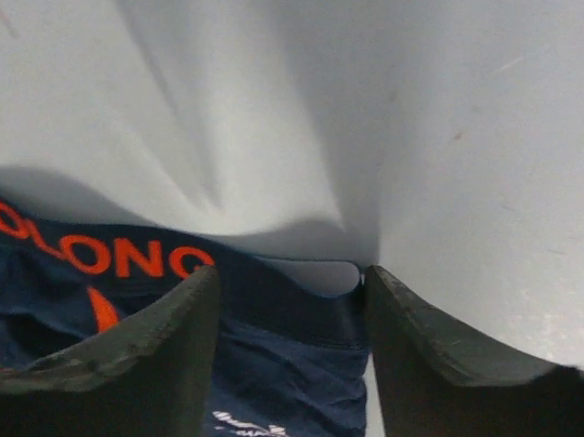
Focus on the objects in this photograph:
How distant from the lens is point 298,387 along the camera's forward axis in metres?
0.18

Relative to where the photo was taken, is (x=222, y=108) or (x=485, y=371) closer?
(x=485, y=371)

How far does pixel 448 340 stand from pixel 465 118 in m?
0.05

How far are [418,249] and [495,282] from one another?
0.082 ft

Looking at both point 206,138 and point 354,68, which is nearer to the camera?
point 354,68

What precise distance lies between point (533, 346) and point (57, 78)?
0.17 metres

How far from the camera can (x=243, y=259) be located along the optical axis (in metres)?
0.16

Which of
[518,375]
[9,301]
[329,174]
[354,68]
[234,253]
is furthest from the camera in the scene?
[9,301]

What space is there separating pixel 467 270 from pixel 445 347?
0.206 ft

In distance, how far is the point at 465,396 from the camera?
0.06 metres

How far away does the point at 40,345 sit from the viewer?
0.20 meters

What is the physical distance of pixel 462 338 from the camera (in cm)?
8.7

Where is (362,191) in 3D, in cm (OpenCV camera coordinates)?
(2.0, -0.7, 13.1)

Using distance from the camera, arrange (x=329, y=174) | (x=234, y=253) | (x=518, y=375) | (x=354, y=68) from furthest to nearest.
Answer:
(x=234, y=253) > (x=329, y=174) > (x=354, y=68) > (x=518, y=375)

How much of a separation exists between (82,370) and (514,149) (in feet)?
0.33

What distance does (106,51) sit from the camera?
127 millimetres

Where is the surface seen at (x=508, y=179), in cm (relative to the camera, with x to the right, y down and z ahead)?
(5.4, -1.0, 11.6)

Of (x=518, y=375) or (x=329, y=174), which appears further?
(x=329, y=174)

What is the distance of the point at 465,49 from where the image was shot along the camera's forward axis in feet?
0.33

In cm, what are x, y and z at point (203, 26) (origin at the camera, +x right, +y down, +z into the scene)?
(-2.2, -4.7, 11.4)

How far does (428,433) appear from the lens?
0.08 meters

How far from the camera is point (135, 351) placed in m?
0.08

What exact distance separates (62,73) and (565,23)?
13.0cm
